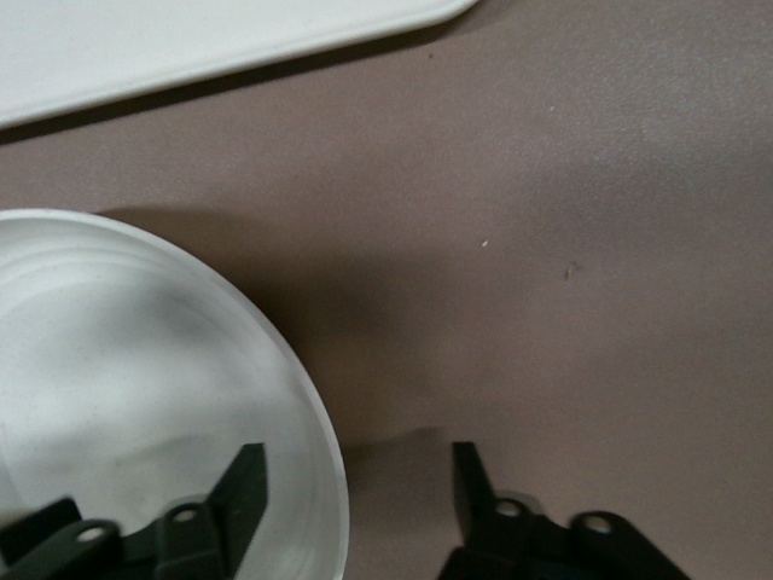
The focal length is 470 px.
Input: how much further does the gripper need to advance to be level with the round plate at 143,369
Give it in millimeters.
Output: About 18 mm.
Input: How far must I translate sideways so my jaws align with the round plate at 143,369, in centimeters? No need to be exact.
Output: Left 8 cm.
